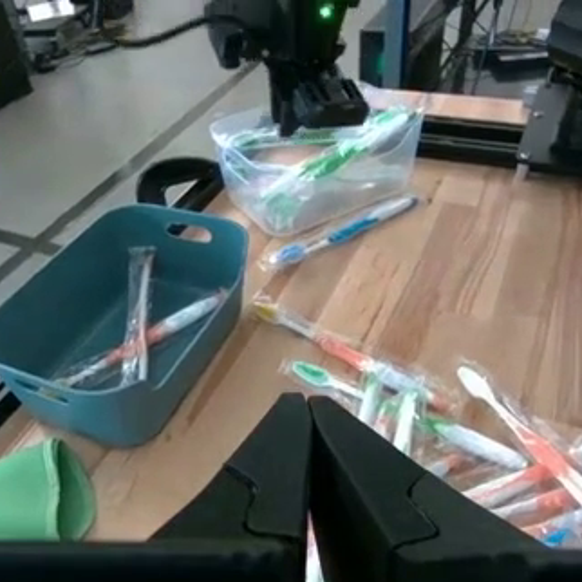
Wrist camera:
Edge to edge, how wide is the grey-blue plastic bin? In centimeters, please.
21.7cm.
